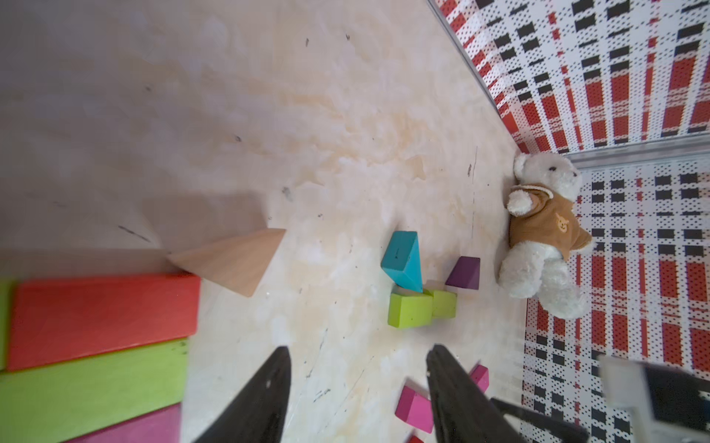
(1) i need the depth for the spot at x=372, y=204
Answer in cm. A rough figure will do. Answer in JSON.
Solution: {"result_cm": 24}
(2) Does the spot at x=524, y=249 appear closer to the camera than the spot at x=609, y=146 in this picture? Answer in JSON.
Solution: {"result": true}
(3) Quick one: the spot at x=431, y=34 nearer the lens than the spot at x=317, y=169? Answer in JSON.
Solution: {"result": false}
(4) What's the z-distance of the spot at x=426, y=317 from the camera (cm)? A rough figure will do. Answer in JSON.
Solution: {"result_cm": 28}
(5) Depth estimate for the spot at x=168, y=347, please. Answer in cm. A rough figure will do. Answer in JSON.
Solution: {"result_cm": 12}
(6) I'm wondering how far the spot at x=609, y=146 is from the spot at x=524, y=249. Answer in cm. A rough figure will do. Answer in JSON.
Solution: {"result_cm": 37}
